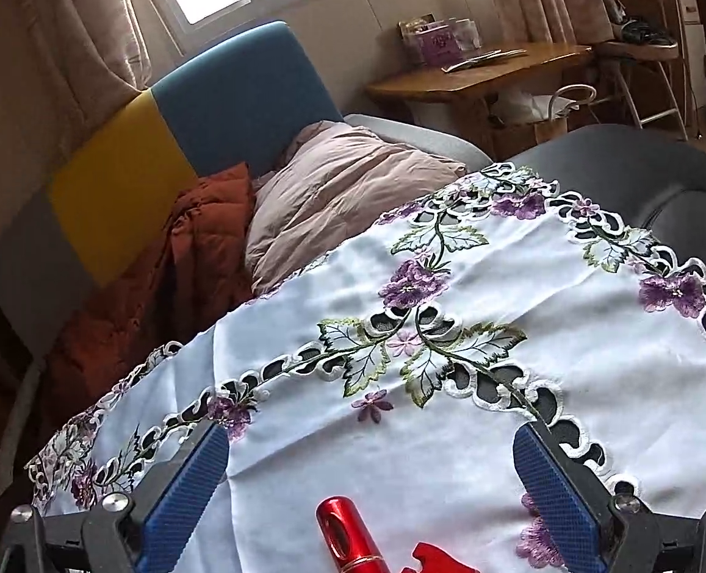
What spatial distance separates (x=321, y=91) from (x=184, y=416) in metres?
0.801

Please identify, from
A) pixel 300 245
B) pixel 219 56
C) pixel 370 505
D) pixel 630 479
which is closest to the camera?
pixel 630 479

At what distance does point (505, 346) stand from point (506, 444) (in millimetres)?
76

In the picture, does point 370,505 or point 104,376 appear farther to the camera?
point 104,376

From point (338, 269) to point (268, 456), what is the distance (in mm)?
209

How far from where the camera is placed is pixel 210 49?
79.0 centimetres

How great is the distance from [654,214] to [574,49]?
2.742ft

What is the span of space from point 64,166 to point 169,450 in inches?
33.75

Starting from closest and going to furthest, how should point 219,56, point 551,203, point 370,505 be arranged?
point 370,505, point 551,203, point 219,56

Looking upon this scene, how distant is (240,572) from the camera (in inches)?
7.52

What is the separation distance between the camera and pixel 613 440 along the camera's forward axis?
164mm

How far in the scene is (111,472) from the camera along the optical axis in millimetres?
308

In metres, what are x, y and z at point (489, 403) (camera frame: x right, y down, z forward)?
(0.088, 0.075, 0.222)

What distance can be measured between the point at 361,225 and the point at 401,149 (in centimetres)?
15.9

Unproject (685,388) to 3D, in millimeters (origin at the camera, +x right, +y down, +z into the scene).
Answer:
(207, 59, 158)

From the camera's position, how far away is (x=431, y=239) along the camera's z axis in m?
0.376

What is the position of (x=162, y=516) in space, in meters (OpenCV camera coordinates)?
(-0.044, 0.051, 0.065)

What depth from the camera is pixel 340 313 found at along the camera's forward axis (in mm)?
349

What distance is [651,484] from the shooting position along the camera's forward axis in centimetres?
13.2

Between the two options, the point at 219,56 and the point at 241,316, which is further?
the point at 219,56

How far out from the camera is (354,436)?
246mm

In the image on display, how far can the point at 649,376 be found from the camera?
17.8 centimetres

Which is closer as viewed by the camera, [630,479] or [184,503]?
[184,503]
